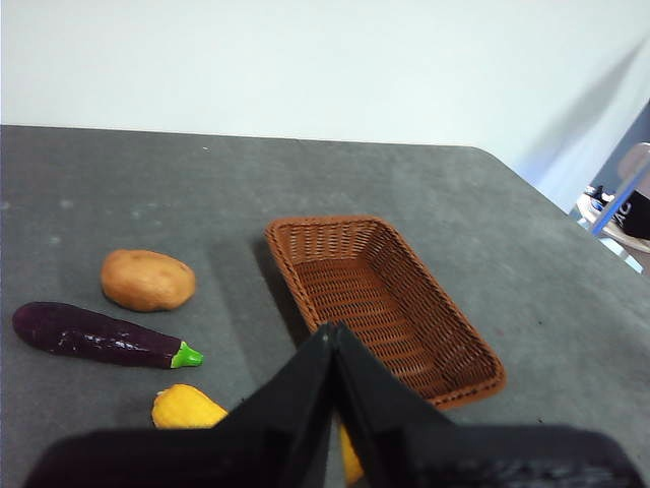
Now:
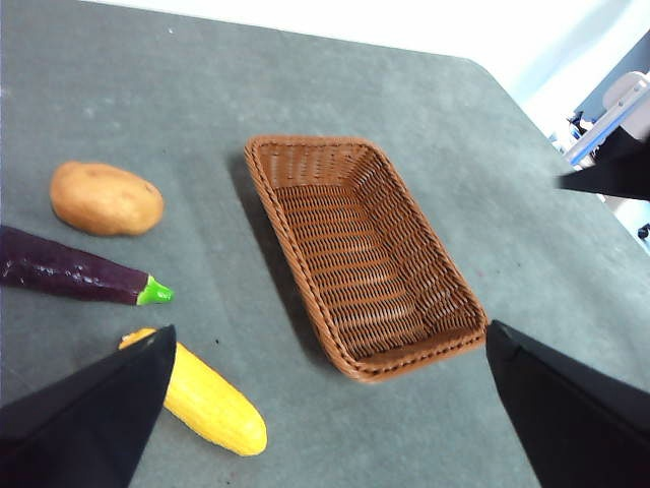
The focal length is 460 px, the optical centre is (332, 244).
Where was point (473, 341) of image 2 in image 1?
[489, 387]
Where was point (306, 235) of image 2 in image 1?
[324, 302]
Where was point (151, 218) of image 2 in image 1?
[185, 292]
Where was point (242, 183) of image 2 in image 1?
[265, 263]
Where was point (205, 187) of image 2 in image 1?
[233, 268]
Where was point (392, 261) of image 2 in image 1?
[408, 322]
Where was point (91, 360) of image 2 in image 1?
[130, 417]
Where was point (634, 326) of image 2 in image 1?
out of view
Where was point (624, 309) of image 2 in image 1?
out of view
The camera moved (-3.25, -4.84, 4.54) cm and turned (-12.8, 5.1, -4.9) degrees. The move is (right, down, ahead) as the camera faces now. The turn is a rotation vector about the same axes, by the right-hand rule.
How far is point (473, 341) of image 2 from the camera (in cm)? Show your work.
Match in image 1: (489, 387)
Lens distortion: small
Corrected for the turn = (489, 387) rotated by (12.8, -5.1, 4.9) degrees = (431, 288)
Disparity in y = 288 - 341 = -53 px
Pixels from centre = 288 - 244 = 44 px
Depth = (focal length · move down - pixels from centre · move ahead) / disparity = (460 · (-4.84) - 44 · 4.54) / (-53) = (-2226.4 - 199.76) / (-53) = -2426.16 / (-53) = 45.8 cm
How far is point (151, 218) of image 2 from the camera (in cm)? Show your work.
Match in image 1: (185, 292)
Lens distortion: small
Corrected for the turn = (185, 292) rotated by (12.8, -5.1, 4.9) degrees = (138, 174)
Disparity in y = 174 - 218 = -44 px
Pixels from centre = 174 - 244 = -70 px
Depth = (focal length · move down - pixels from centre · move ahead) / disparity = (460 · (-4.84) - (-70) · 4.54) / (-44) = (-2226.4 - (-317.8)) / (-44) = -1908.6 / (-44) = 43.4 cm
